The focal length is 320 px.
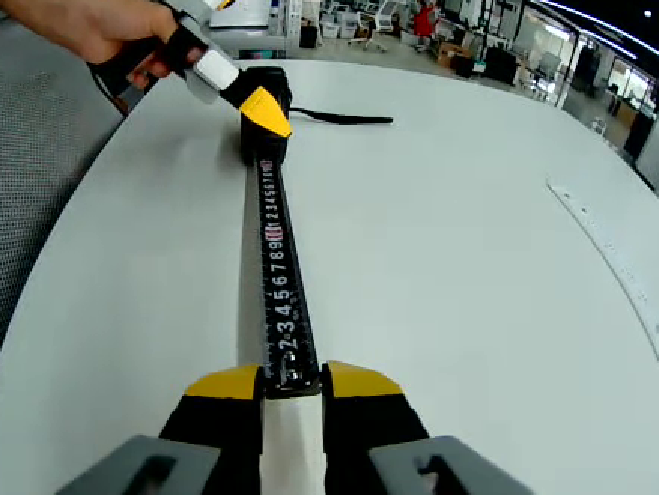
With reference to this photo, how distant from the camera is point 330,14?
3.618 meters

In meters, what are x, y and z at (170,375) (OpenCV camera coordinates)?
(-0.087, 0.075, 0.153)

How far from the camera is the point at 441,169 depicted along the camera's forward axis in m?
0.346

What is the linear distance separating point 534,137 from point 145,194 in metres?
0.652

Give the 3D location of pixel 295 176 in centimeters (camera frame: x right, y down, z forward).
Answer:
(-3.2, -6.7, 29.4)

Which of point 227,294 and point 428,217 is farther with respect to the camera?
point 428,217

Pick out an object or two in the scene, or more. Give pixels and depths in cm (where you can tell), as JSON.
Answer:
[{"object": "numbered blade", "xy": [279, 279], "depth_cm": 16.3}, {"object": "thin bar", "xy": [614, 256]}, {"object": "case", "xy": [259, 140], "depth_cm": 26.8}]

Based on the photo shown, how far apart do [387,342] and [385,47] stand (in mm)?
4820

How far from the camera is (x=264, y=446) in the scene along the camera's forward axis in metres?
0.138

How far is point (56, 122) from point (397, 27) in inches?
215.53

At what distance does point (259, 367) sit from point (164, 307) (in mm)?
114

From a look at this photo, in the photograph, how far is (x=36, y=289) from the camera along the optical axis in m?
0.160

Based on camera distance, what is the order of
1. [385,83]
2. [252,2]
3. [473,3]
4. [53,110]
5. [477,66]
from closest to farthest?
[53,110], [385,83], [252,2], [477,66], [473,3]

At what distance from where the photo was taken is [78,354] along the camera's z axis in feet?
0.471

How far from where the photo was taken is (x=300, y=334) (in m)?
0.139

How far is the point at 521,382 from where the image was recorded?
177mm

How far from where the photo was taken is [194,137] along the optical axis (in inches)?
12.71

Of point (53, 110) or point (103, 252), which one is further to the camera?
point (53, 110)
